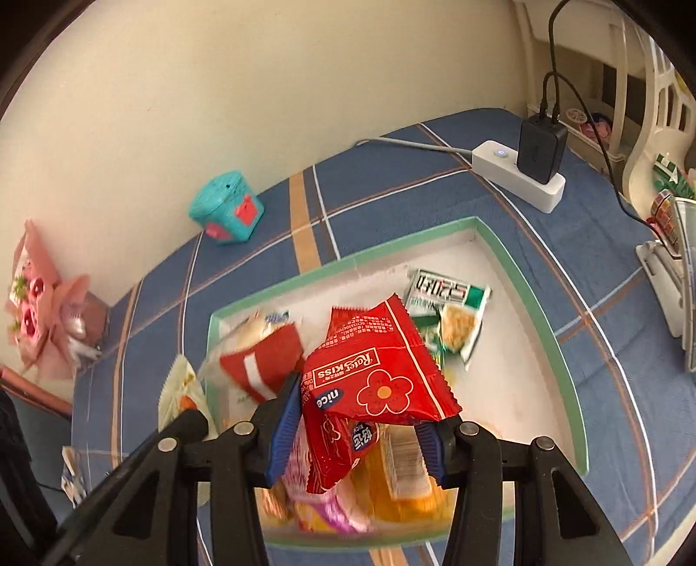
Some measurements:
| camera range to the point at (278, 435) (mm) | 79 |
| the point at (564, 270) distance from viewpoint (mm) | 190 |
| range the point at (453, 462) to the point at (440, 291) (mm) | 144 |
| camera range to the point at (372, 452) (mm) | 130 |
